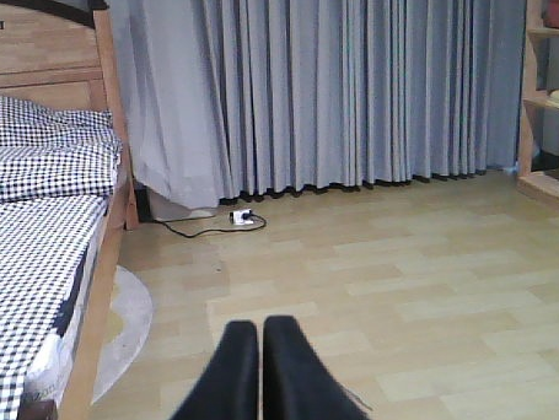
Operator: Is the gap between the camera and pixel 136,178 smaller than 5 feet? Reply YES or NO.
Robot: NO
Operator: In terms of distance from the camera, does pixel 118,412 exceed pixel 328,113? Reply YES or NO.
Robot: NO
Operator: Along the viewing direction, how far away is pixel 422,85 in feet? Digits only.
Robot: 10.7
